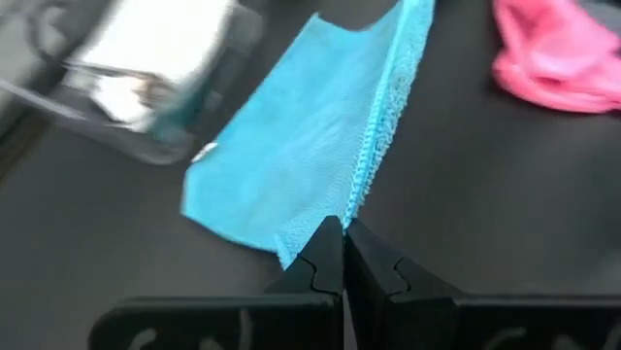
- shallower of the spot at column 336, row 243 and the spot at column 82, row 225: The spot at column 336, row 243
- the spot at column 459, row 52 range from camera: 0.415 metres
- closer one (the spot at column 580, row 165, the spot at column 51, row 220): The spot at column 51, row 220
